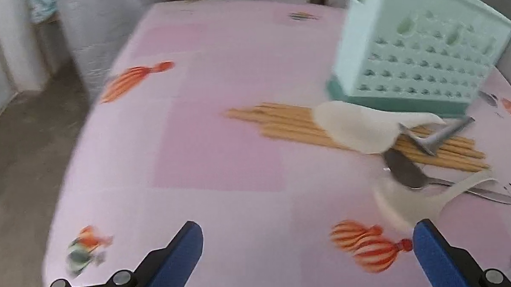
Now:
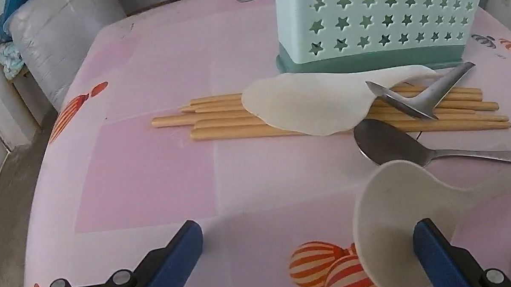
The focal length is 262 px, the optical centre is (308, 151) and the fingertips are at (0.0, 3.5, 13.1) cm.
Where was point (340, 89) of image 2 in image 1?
[375, 122]
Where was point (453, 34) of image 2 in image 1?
[462, 93]
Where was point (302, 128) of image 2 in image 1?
[353, 146]
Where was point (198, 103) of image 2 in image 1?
[268, 106]
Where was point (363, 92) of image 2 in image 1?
[393, 129]
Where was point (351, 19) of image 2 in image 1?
[393, 72]
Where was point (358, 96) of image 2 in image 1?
[389, 131]
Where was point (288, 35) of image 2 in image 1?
[345, 72]
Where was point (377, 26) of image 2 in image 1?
[409, 80]
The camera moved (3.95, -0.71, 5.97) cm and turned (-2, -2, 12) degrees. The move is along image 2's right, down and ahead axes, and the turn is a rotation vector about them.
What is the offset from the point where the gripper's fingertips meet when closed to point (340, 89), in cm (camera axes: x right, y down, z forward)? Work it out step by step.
Match in image 1: (375, 122)
Lens distortion: small
Corrected for the turn = (375, 122) rotated by (2, 2, -12) degrees = (377, 98)
Shift in x = 377 - 340 = 37 px
Pixels from centre = 377 - 308 = 69 px
Depth = (focal length × move right - pixels from centre × move ahead) / shift = (262 × 3.95 - 69 × 5.97) / 37 = (1034.9 - 411.93) / 37 = 622.97 / 37 = 16.8 cm
Right of the camera = (x - centre x) × depth / focal length = (340 - 308) × 16.8 / 262 = 2.1 cm
Down from the camera = (y - centre y) × depth / focal length = (89 - 151) × 16.8 / 262 = -4.0 cm
From the fingertips = (right, down, depth) - fingertips = (2.1, -4.0, 16.8) - (0.0, 3.5, 13.1) = (2.1, -7.5, 3.7) cm
Would the fingertips close on that exact spot? no
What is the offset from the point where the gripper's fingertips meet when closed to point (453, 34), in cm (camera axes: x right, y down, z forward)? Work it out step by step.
Match in image 1: (462, 93)
Lens distortion: too large to triangulate
Depth ≈ 19.2 cm
Right of the camera ≈ 13.1 cm
Down from the camera ≈ -10.6 cm
From the fingertips = (right, down, depth) - fingertips = (13.1, -10.6, 19.2) - (0.0, 3.5, 13.1) = (13.1, -14.1, 6.1) cm
Would the fingertips close on that exact spot? no
